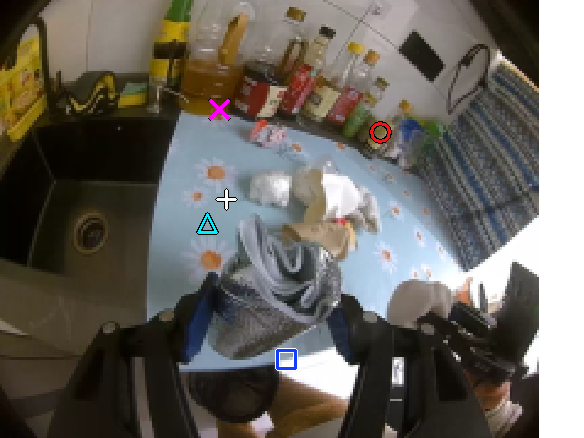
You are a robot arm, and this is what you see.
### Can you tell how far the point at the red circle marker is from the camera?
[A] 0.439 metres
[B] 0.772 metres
[A] 0.439 metres

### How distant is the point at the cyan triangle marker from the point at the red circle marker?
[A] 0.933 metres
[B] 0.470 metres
[B] 0.470 metres

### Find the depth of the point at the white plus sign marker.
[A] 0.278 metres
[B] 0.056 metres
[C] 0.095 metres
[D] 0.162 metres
[A] 0.278 metres

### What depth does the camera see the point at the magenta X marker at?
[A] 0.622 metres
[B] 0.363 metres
[B] 0.363 metres

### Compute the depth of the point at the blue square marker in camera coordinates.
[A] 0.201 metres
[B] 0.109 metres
[A] 0.201 metres

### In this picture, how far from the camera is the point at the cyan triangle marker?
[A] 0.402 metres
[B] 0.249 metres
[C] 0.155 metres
[B] 0.249 metres

